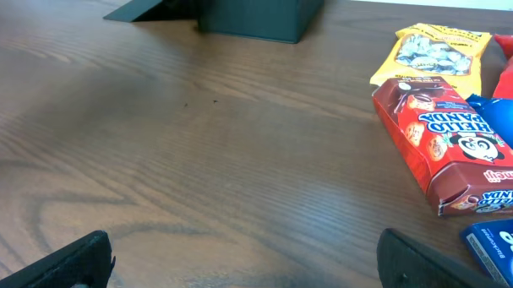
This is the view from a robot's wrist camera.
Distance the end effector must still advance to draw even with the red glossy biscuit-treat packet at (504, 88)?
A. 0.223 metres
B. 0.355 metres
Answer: A
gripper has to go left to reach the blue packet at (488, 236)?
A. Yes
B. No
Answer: B
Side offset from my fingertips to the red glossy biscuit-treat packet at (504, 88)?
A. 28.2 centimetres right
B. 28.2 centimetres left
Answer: A
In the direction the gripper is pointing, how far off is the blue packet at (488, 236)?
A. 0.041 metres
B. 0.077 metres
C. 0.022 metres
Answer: B
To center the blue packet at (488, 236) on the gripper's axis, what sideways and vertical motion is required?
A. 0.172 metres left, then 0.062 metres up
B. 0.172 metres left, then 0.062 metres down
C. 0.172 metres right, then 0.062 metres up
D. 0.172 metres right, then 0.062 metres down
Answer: D
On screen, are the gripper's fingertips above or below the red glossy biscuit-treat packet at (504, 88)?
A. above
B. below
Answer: B
